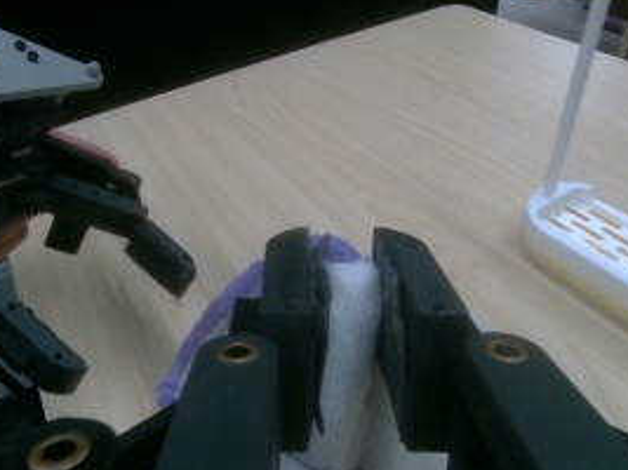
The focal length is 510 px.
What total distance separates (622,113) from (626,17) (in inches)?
68.56

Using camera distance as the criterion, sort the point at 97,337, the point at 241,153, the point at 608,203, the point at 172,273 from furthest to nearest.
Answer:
the point at 241,153
the point at 608,203
the point at 97,337
the point at 172,273

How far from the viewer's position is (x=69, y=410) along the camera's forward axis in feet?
0.849

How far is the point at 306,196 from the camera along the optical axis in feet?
1.261

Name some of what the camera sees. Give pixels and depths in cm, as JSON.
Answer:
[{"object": "fabric", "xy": [342, 341], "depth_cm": 8.7}]

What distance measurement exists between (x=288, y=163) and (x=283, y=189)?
0.034 m

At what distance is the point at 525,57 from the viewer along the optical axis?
1.790 feet

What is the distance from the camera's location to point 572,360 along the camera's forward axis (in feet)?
0.899

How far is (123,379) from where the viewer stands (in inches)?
10.73

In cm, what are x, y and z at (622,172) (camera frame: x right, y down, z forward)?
(23.3, -4.7, 39.5)

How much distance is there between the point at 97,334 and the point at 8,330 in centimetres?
10.4

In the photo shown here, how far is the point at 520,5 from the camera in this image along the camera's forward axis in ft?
7.326

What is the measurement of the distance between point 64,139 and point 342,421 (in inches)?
9.09

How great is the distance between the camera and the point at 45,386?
0.637ft

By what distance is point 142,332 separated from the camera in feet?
0.967

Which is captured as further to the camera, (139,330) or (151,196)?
(151,196)

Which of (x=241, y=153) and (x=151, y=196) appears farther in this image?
(x=241, y=153)

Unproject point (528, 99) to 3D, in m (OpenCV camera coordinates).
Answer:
(0.197, -0.125, 0.480)
